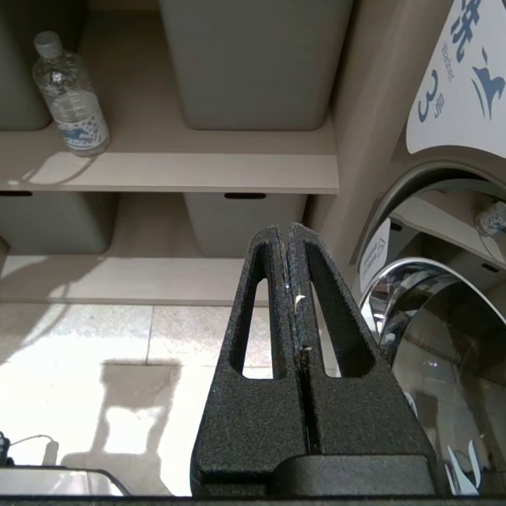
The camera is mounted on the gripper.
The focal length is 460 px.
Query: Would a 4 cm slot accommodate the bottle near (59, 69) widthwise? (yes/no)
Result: no
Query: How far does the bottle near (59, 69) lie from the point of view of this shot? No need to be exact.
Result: Approximately 60 cm.
